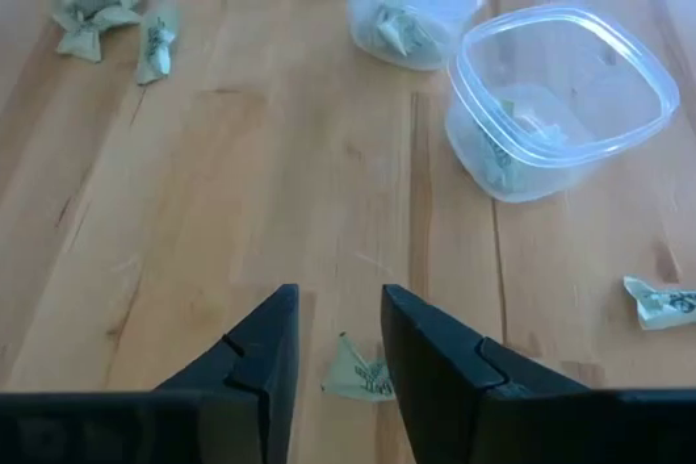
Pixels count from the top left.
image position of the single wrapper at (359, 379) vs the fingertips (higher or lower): Lower.
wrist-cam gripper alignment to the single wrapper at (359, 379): 1.2 cm to the right; 6.9 cm down.
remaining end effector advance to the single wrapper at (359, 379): 5.8 cm.
